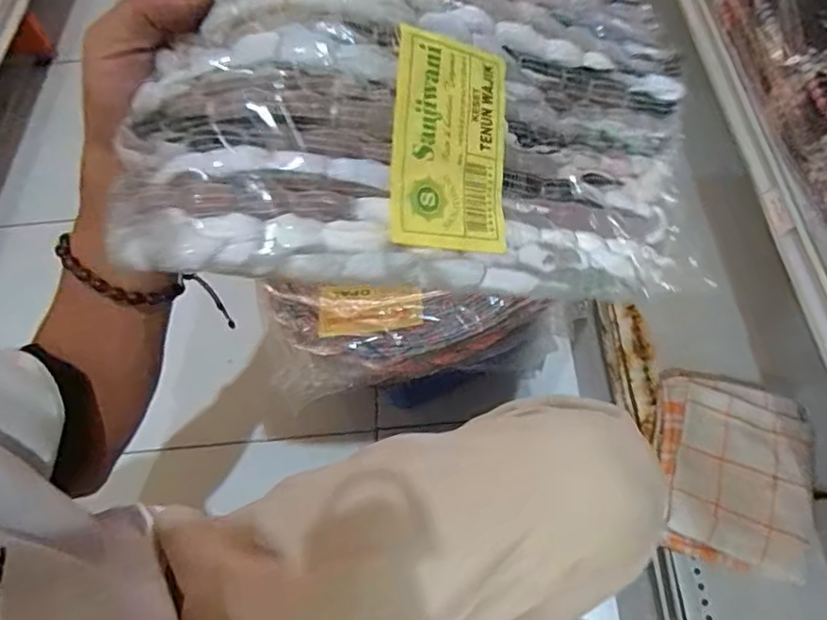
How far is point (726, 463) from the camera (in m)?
0.559
